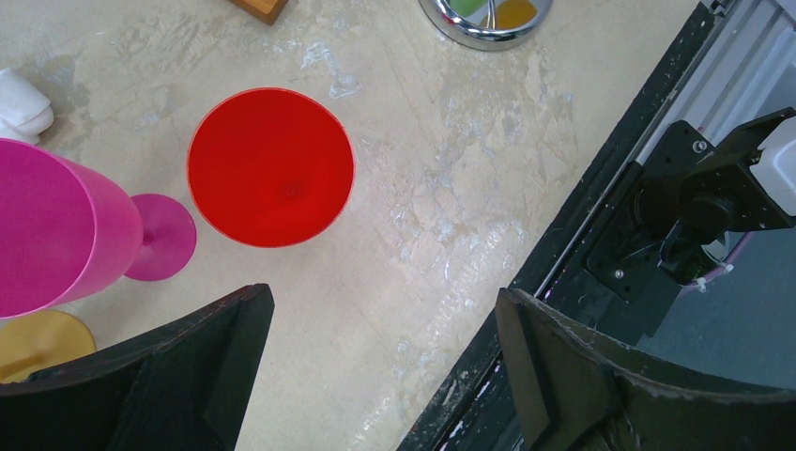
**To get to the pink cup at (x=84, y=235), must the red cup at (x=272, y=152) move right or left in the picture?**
Left

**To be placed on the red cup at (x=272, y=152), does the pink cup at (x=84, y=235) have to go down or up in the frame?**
Up

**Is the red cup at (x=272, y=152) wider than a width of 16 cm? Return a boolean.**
False

